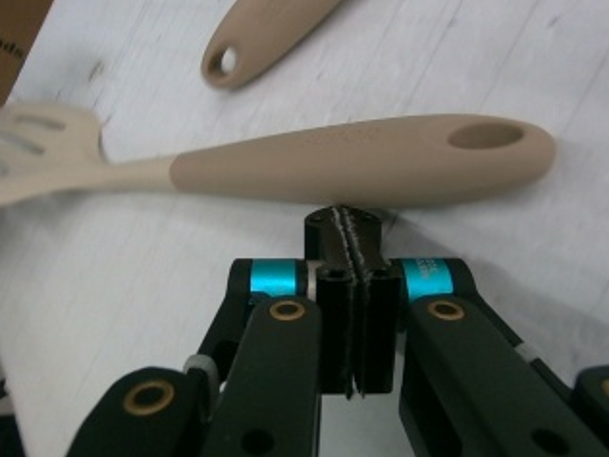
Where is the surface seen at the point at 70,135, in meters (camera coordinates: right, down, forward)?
(-0.130, -0.051, 0.228)

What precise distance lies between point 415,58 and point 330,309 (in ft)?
0.26

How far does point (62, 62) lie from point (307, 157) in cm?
29.6

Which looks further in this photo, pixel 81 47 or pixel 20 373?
pixel 81 47

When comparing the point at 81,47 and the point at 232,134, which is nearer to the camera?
the point at 232,134

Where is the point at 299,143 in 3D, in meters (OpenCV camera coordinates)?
(-0.001, -0.021, 0.102)

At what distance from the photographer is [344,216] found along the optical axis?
0.09 metres

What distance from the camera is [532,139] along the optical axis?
3.27 inches

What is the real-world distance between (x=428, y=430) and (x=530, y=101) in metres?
0.07

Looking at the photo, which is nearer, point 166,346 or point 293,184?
point 293,184

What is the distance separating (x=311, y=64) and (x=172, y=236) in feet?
0.27

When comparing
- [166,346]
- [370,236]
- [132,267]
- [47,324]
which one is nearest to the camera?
[370,236]

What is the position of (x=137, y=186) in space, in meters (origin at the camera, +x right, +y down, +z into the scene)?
(-0.071, -0.018, 0.176)

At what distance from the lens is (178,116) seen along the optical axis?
7.22 inches

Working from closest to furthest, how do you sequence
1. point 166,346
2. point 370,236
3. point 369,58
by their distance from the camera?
point 370,236, point 369,58, point 166,346

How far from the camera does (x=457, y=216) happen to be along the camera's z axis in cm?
9.6

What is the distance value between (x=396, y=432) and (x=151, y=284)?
10.8 cm

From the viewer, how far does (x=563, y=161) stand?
0.09 meters

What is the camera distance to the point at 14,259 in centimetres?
25.7

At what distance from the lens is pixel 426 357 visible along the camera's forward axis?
0.06 metres

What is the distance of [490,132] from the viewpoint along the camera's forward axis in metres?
0.08

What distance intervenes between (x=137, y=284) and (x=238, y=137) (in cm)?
7.2

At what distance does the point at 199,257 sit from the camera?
0.484ft
